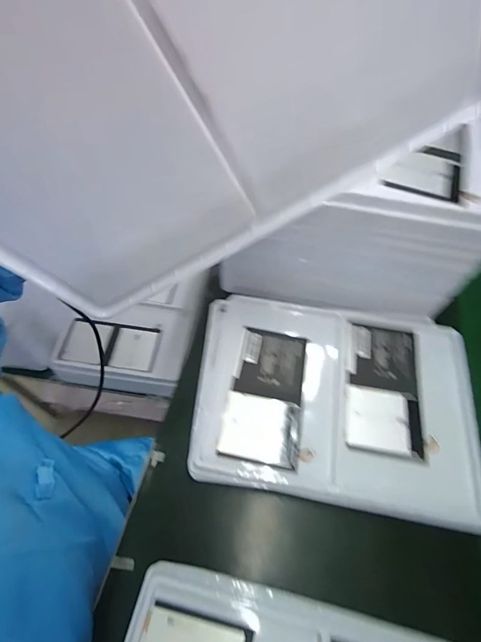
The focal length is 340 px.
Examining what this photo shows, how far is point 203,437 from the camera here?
0.403m

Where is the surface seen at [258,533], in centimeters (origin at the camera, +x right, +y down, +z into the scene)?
(2.0, 24.4, 39.3)

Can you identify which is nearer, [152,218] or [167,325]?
[152,218]

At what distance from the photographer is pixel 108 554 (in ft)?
1.191

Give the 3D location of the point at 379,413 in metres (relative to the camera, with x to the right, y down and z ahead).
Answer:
(0.169, 0.112, 0.420)

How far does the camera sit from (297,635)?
0.992 ft

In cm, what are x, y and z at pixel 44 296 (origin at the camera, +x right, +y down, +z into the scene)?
(-36.5, -4.5, 63.9)

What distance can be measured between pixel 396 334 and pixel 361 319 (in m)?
0.050

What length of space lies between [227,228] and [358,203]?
0.627 feet

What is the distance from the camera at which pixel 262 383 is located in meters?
0.438

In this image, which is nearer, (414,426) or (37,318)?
(414,426)

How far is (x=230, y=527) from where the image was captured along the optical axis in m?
0.404

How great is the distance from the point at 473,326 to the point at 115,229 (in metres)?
0.502

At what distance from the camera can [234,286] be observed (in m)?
0.551

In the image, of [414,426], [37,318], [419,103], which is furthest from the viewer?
[37,318]

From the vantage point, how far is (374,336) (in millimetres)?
472

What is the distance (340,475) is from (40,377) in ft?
1.966

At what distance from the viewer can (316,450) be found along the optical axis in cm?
39.9

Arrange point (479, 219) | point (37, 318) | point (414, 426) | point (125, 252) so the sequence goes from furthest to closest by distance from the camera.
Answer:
point (37, 318), point (414, 426), point (479, 219), point (125, 252)

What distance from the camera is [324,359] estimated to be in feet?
1.499

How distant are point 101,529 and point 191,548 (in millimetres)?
106

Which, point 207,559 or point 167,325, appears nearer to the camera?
point 207,559

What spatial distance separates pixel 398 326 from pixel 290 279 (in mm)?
165
